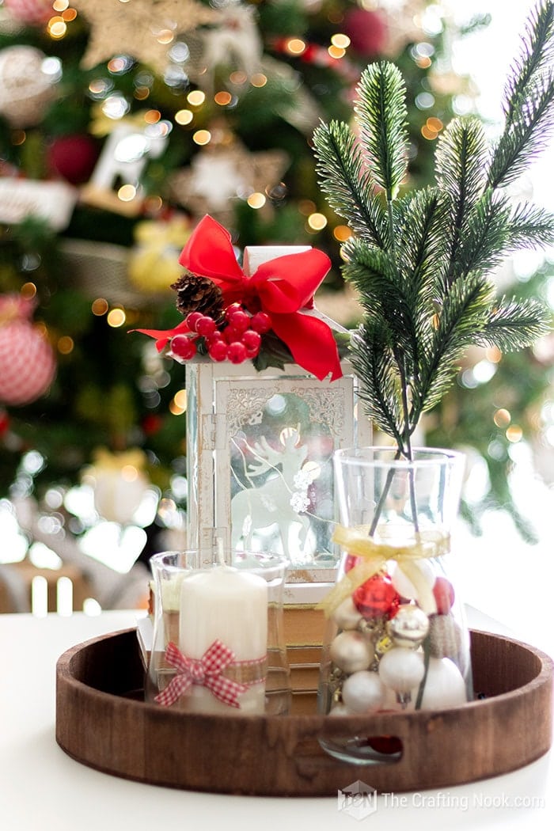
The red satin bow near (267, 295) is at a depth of 1210 millimetres.
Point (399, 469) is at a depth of 1082 millimetres.
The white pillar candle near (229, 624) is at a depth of 1082 millimetres.
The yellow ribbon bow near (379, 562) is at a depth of 1066 millimetres.
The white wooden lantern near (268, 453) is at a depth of 1215 millimetres.
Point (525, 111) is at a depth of 1137 millimetres.
